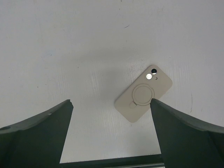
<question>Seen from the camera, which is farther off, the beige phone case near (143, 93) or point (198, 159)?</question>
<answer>the beige phone case near (143, 93)</answer>
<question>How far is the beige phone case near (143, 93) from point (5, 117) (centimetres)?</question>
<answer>38 cm</answer>
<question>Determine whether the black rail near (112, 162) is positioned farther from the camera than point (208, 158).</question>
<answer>yep</answer>
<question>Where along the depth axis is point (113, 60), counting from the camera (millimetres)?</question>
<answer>348 mm</answer>
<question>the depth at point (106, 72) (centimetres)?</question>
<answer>35 cm</answer>
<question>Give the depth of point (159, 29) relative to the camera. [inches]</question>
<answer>13 in</answer>
